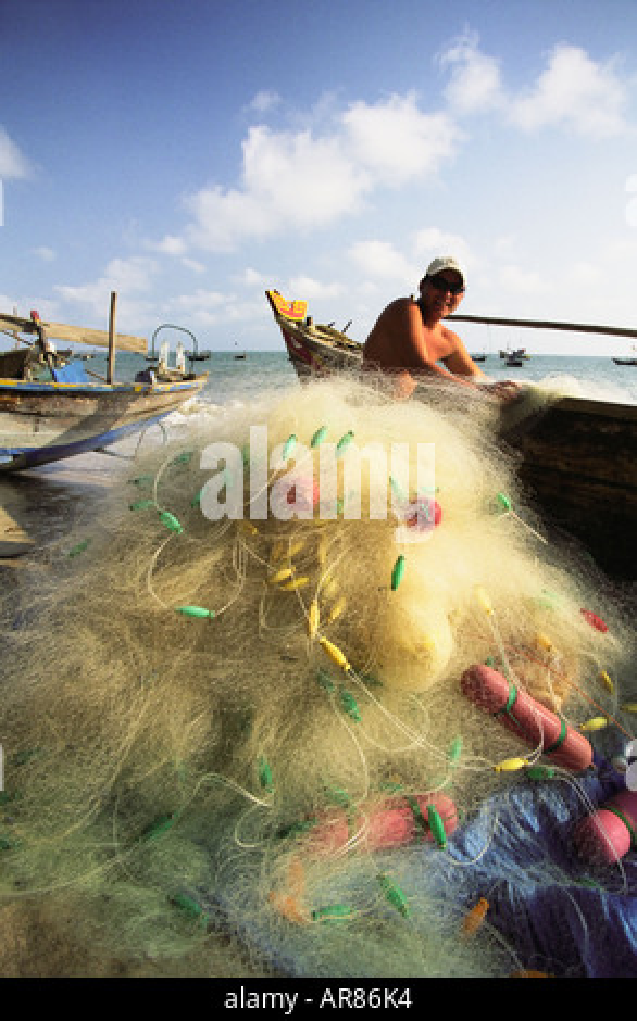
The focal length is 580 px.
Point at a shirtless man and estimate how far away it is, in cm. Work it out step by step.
Pixel: (427, 337)
Endpoints: (411, 298), (446, 381)
Size in pixels = √((446 - 411)² + (381 - 298)²) = 90 px
Physical size ≈ 43.0 cm
Depth = focal length · physical size / size in pixels = 580 · 43.0 / 90 = 277.1 cm
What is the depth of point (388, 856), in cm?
139.8
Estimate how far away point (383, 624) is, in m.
1.48
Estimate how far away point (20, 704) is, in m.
1.60
